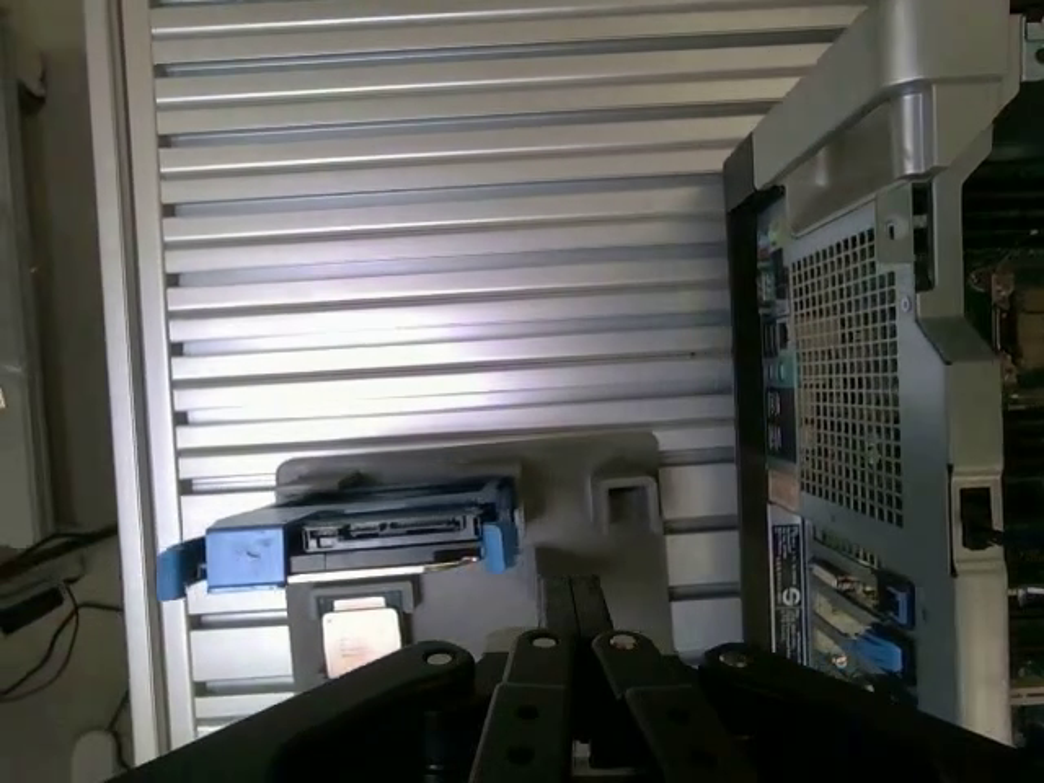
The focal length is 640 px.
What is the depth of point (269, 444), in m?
0.368
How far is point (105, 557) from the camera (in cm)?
120.9
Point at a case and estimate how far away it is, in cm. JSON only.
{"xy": [849, 327], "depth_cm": 25.7}
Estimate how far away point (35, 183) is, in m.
1.183
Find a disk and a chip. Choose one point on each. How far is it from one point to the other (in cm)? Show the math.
Disk: pixel (384, 534), depth ≈ 21.8 cm
Chip: pixel (361, 640), depth ≈ 35.1 cm
Gap across the image ≈ 9.6 cm
Depth gap = 35.1 - 21.8 = 13.3 cm
Straight-line distance = √(gap across the image² + depth gap²) = √(9.6² + 13.3²) = 16.4 cm
